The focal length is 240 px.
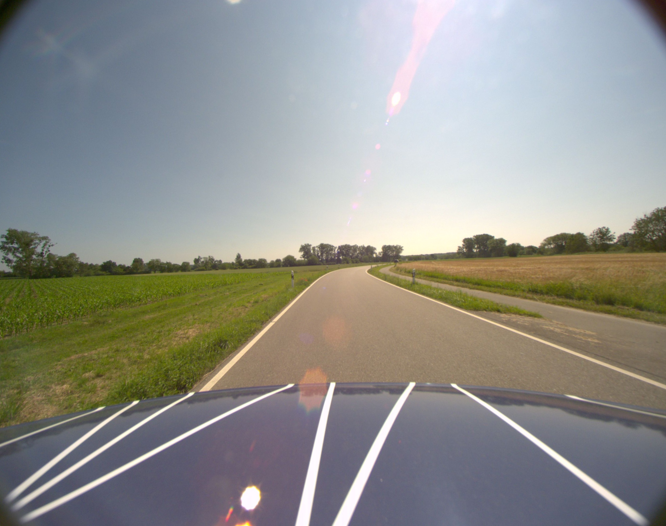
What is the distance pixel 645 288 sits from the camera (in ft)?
26.4

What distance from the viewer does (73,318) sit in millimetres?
10292

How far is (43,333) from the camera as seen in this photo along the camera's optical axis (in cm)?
862

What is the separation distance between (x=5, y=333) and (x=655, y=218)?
13591 cm

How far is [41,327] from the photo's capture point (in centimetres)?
910

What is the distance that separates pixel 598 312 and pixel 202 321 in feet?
45.6

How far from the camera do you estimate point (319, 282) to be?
19.1m

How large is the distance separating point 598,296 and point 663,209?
118 metres

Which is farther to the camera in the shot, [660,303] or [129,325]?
[129,325]

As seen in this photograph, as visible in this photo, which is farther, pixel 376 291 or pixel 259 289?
pixel 259 289

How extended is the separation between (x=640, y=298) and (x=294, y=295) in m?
12.1

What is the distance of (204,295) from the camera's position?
18.4 metres

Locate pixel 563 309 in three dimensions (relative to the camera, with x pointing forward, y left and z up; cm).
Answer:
(806, -793, -158)

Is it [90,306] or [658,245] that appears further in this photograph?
[658,245]

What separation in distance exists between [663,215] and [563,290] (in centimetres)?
11770

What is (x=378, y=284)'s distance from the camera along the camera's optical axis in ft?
55.3

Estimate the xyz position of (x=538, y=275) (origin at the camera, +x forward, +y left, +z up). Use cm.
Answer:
(1603, -1404, -83)

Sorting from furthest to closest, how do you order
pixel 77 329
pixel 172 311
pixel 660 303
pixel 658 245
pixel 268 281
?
pixel 658 245, pixel 268 281, pixel 172 311, pixel 77 329, pixel 660 303

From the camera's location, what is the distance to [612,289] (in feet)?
27.5

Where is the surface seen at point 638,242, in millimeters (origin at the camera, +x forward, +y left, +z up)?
(78934, -102914, 6996)

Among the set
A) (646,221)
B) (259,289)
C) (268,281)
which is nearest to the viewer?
(259,289)

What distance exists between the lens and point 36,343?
25.6 ft

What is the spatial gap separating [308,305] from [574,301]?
32.7ft
